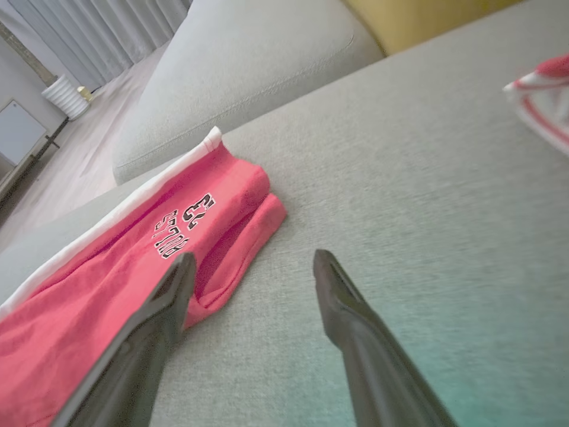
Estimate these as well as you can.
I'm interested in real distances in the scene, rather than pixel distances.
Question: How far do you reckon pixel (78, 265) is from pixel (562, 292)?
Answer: They're about 31.6 cm apart.

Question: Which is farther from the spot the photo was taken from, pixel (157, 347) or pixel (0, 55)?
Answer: Pixel (0, 55) is the more distant one.

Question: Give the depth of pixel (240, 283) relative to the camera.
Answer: The camera is 18.3 cm from pixel (240, 283).

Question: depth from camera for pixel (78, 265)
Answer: It's roughly 23.6 cm from the lens.

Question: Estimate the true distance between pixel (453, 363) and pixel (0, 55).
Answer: My estimate is 393.3 cm.

